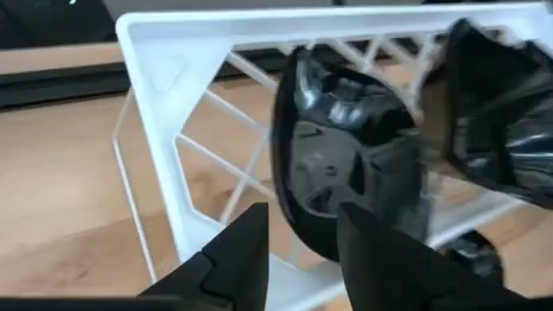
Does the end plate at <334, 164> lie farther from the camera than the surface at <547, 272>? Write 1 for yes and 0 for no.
0
